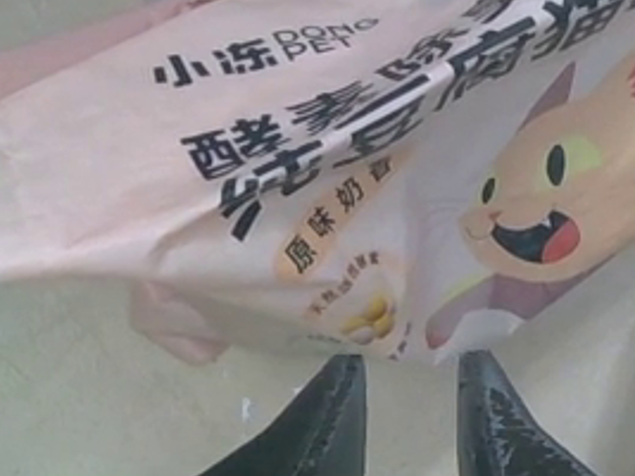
I'd like the distance from the camera to the point at (193, 193). Measure in millimeters. Answer: 220 millimeters.
Distance of the point at (602, 217) from the lens? Measure in millimeters. Answer: 296 millimeters.
Camera-wise, the point at (481, 127) or the point at (222, 351), which is closer? Answer: The point at (481, 127).
How far off is the point at (417, 310) from whoever took this picture? Measure in millimeters. Answer: 268 millimeters.
Which sits closer to the camera, the point at (115, 84) or the point at (307, 3), in this frame? Answer: The point at (115, 84).
Find the distance between the point at (417, 310) and the point at (307, 3). Measure in millimeters. Answer: 101 millimeters.
